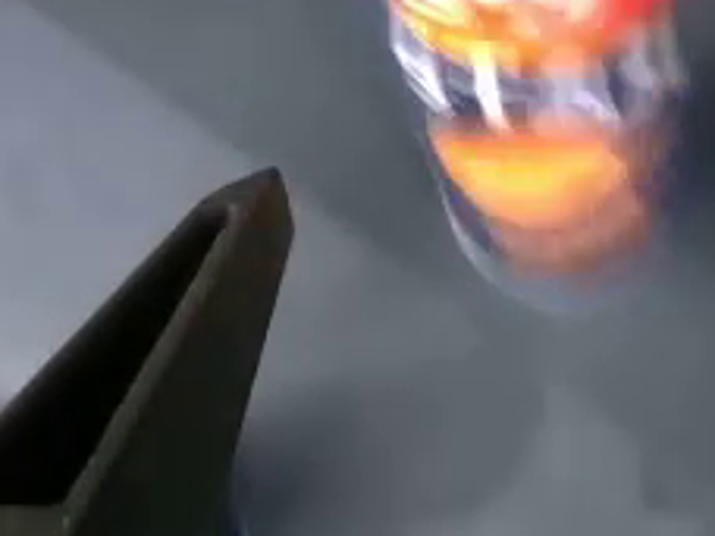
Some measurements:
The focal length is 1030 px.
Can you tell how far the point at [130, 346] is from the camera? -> Approx. 4.1 in.
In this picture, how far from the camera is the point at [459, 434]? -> Approx. 10.8 in.
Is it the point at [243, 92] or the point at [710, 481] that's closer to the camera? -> The point at [710, 481].
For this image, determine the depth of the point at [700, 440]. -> Approx. 10.1 in.
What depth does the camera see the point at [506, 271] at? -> Approx. 11.2 in.
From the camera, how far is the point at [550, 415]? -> Approx. 10.6 in.
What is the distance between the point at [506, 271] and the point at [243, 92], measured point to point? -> Approx. 4.0 in.
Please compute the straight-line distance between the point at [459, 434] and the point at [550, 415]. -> Approx. 1.0 in.
